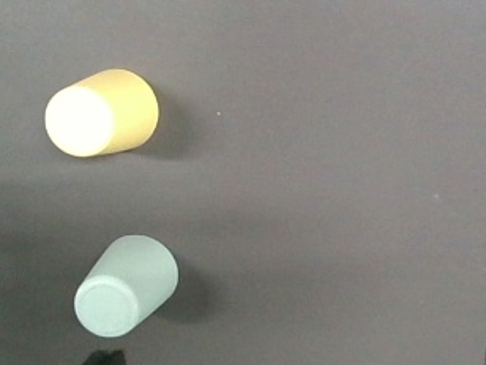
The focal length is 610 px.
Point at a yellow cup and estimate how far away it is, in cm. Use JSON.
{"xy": [103, 114], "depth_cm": 48.7}
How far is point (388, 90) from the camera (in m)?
0.558
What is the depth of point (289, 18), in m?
0.548
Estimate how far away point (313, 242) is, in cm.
58.9
